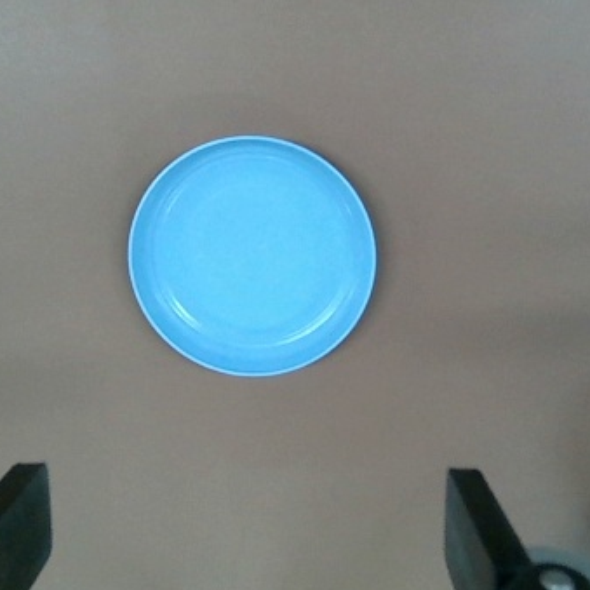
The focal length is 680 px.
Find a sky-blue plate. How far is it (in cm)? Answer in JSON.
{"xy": [254, 256], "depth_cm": 56.0}
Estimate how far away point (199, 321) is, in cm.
57.2
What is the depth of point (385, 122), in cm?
54.0
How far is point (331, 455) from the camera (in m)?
0.602
